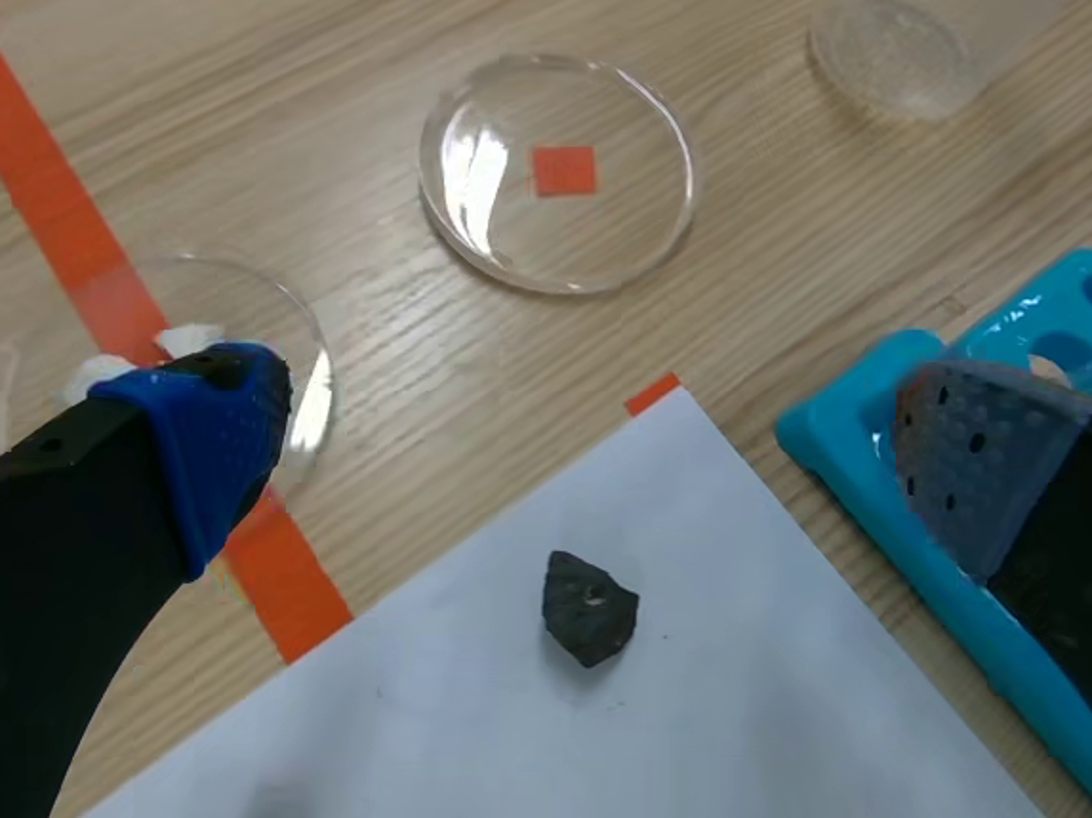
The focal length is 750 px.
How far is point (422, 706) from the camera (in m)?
0.187
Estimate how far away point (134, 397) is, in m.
0.085
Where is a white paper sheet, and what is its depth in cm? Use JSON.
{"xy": [652, 702], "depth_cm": 19.2}
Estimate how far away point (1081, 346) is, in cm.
15.9
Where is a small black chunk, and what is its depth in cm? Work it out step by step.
Position in the image: (587, 605)
Opposite edges: (546, 580), (626, 644)
Span in the image = sqrt((626 - 546)^2 + (644 - 580)^2) = 102 px
Real span ≈ 2.6 cm
Distance from the camera = focal length * real span / span in the image = 750 * 2.6 / 102 = 19.1 cm
